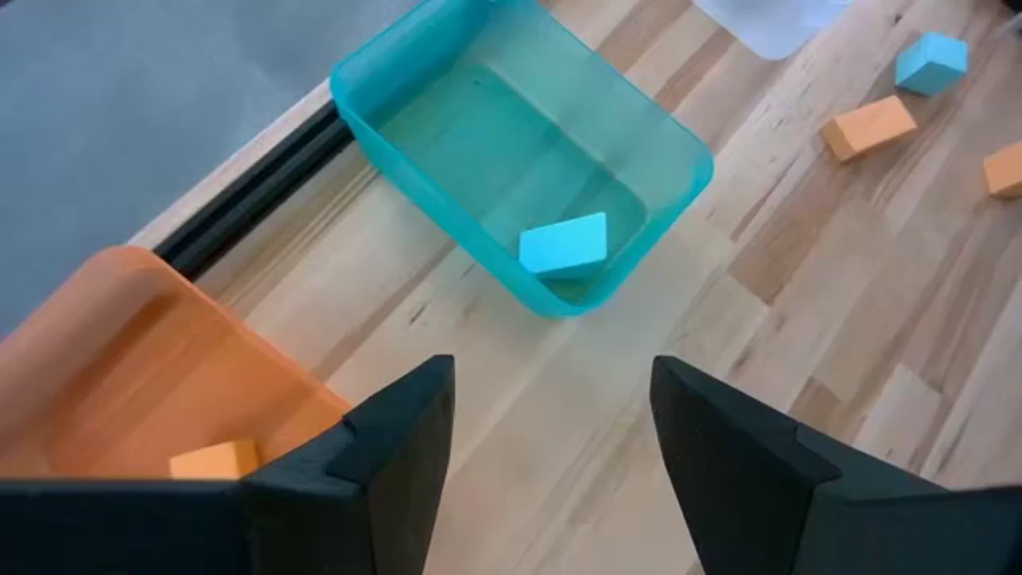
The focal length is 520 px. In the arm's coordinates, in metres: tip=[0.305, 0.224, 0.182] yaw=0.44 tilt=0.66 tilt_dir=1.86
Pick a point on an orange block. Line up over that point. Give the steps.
Orange block: pixel (214, 460)
Where the gripper would land: (494, 428)
Error right in the image ≈ -0.136 m
Error up in the image ≈ -0.018 m
Image right, in the arm's axes = (cos(yaw), sin(yaw)) = (cos(0.44), sin(0.44)) = (0.905, 0.426)
Image up, in the arm's axes = (-sin(yaw), cos(yaw)) = (-0.426, 0.905)
Move = error right · image right + error up · image up = -0.136 · (0.905, 0.426) + (-0.018) · (-0.426, 0.905) = (-0.115, -0.074) m
New position = tip + move = (0.305, 0.224) + (-0.115, -0.074) = (0.190, 0.150) m
Length of the move = √((-0.115)² + (-0.074)²) = 0.137 m
Lined up before the move (within 0.02 m)? 0.137 ≥ 0.02, so no
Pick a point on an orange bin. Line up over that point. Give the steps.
Orange bin: pixel (110, 376)
Where the gripper would land: (494, 428)
Error right in the image ≈ -0.205 m
Error up in the image ≈ 0.025 m
Image right, in the arm's axes = (cos(yaw), sin(yaw)) = (cos(0.44), sin(0.44)) = (0.905, 0.426)
Image up, in the arm's axes = (-sin(yaw), cos(yaw)) = (-0.426, 0.905)
Move = error right · image right + error up · image up = -0.205 · (0.905, 0.426) + 0.025 · (-0.426, 0.905) = (-0.196, -0.065) m
New position = tip + move = (0.305, 0.224) + (-0.196, -0.065) = (0.109, 0.159) m
Length of the move = √((-0.196)² + (-0.065)²) = 0.206 m
Lined up before the move (within 0.02 m)? 0.206 ≥ 0.02, so no
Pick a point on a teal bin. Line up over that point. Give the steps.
Teal bin: pixel (519, 152)
Where the gripper would land: (494, 428)
Error right in the image ≈ 0.014 m
Error up in the image ≈ 0.173 m
Image right, in the arm's axes = (cos(yaw), sin(yaw)) = (cos(0.44), sin(0.44)) = (0.905, 0.426)
Image up, in the arm's axes = (-sin(yaw), cos(yaw)) = (-0.426, 0.905)
Move = error right · image right + error up · image up = 0.014 · (0.905, 0.426) + 0.173 · (-0.426, 0.905) = (-0.061, 0.163) m
New position = tip + move = (0.305, 0.224) + (-0.061, 0.163) = (0.244, 0.387) m
Length of the move = √((-0.061)² + 0.163²) = 0.174 m
Lined up before the move (within 0.02 m)? 0.174 ≥ 0.02, so no
